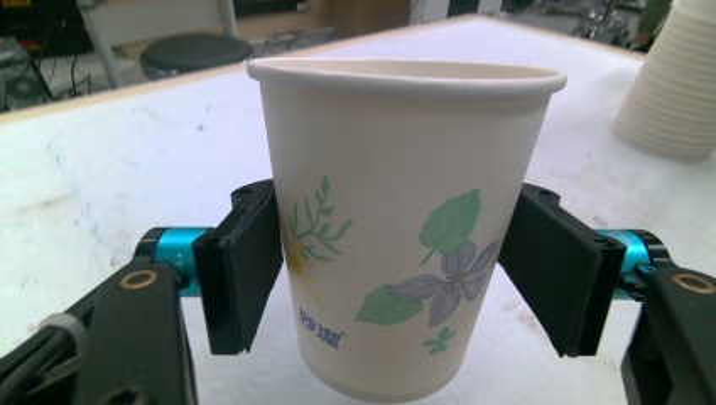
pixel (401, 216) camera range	6.8 cm
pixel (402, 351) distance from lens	8.3 cm
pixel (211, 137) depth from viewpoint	27.6 cm
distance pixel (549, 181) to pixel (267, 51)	237.2 cm
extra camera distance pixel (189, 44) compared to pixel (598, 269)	102.7 cm
